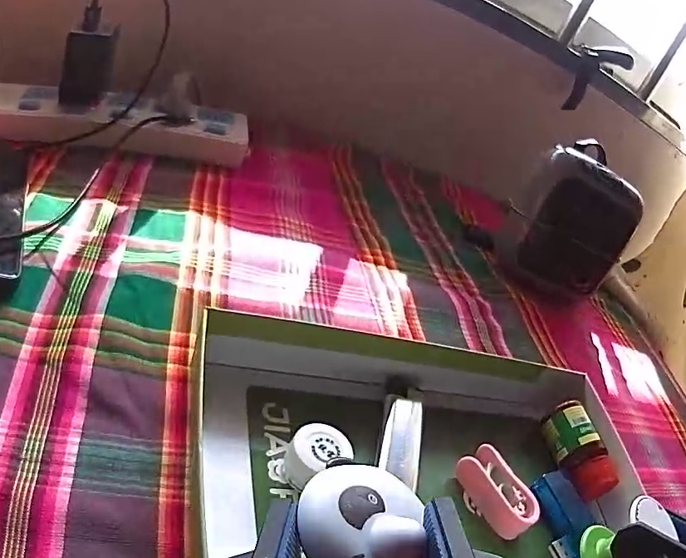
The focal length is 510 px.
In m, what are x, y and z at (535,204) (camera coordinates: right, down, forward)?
(0.168, -0.071, 0.430)

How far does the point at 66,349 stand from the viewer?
218 millimetres

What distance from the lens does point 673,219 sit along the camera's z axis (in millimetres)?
595

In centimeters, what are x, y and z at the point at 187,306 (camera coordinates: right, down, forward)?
(-8.6, 1.3, 27.3)

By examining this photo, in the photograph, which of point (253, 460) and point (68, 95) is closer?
point (253, 460)

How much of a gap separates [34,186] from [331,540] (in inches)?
12.98

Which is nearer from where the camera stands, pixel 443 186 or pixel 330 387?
pixel 330 387

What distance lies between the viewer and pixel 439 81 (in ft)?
1.764

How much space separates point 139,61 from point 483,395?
0.462 m

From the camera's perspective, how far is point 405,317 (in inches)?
13.57

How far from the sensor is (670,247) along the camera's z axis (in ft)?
2.019

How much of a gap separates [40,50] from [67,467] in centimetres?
47.3

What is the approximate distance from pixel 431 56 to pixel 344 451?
45.7cm

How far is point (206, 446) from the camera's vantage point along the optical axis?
0.206 m

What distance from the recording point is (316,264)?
1.150 feet

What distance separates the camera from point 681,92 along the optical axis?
0.608 meters

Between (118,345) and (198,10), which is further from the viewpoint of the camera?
(198,10)

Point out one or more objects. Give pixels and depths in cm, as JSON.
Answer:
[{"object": "white egg-shaped panda toy", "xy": [367, 557], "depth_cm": 10.2}, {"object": "pink clip", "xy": [497, 491], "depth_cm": 22.3}]
